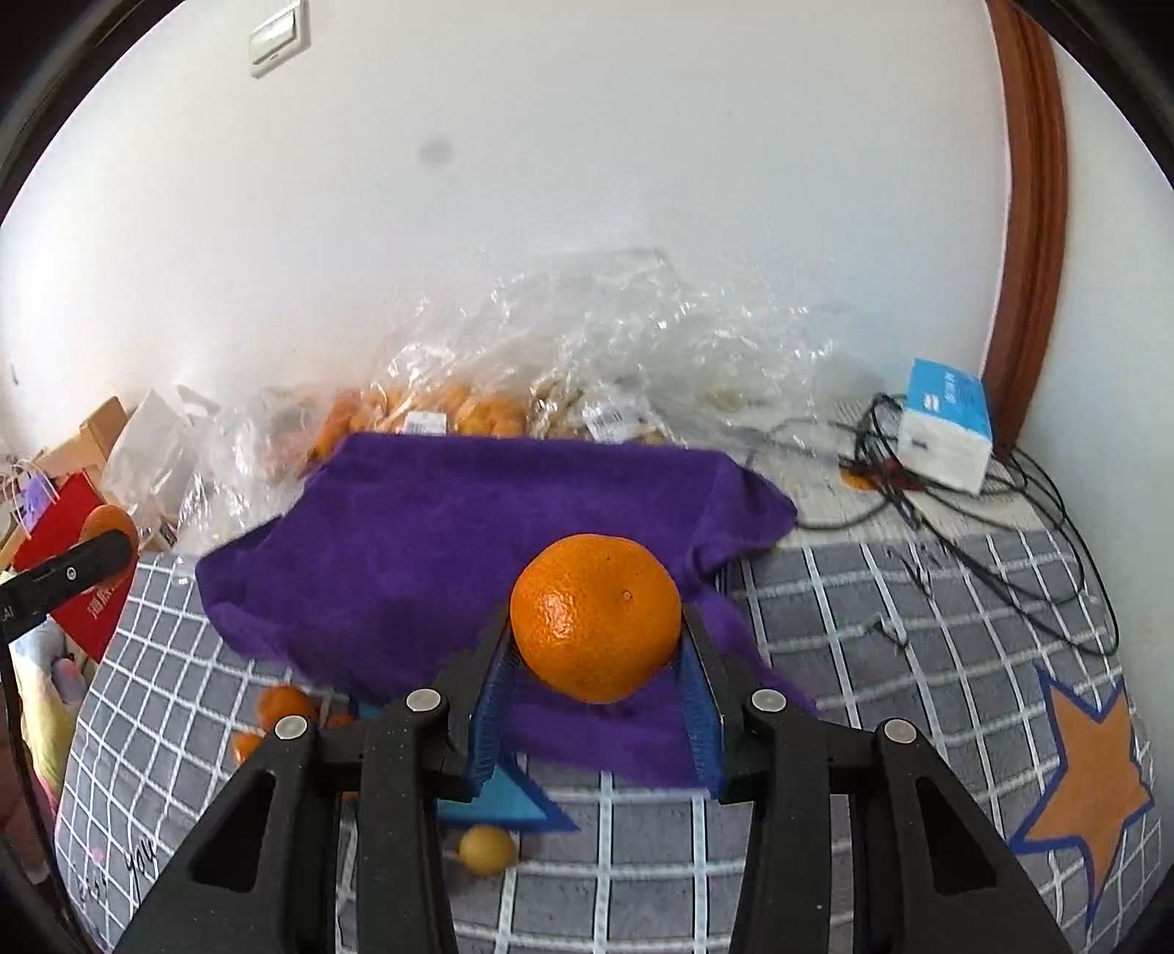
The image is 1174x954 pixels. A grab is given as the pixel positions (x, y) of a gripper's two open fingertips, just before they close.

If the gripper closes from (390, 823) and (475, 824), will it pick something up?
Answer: No

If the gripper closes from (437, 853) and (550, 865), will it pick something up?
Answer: Yes

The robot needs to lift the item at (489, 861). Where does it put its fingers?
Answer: [[485, 894], [500, 806]]

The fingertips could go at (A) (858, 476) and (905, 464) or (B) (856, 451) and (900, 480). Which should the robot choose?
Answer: B

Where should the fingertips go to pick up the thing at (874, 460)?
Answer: [[861, 453], [893, 481]]

